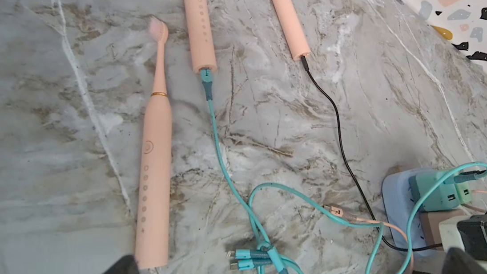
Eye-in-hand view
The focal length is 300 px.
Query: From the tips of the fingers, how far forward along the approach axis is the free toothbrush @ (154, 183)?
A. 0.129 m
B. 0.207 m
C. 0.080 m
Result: A
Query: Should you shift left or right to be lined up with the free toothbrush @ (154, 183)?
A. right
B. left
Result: B
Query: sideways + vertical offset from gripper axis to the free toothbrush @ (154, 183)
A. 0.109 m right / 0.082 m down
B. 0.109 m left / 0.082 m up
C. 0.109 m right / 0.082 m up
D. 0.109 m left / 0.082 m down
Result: D
